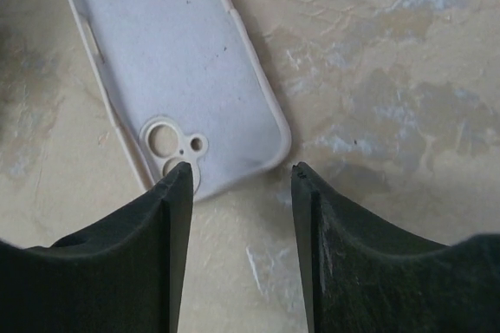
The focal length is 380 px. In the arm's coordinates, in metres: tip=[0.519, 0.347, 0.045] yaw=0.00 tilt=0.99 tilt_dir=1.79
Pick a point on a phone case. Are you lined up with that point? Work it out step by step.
Phone case: pixel (171, 47)
Spot straight below the gripper: (259, 167)
Gap right in the picture ≈ -0.045 m
Gap up in the picture ≈ 0.058 m
Picture right, in the arm's axes = (cos(yaw), sin(yaw)) = (cos(0.00), sin(0.00)) = (1.000, 0.000)
Picture up, in the arm's axes = (-sin(yaw), cos(yaw)) = (0.000, 1.000)
Move = gap right · picture right + gap up · picture up = -0.045 · (1.000, 0.000) + 0.058 · (0.000, 1.000) = (-0.045, 0.058) m
Goal = tip + move = (0.519, 0.347) + (-0.045, 0.058) = (0.474, 0.405) m
Distance to move = √((-0.045)² + 0.058²) = 0.073 m
Lined up (within 0.02 m)? 0.073 ≥ 0.02, so no
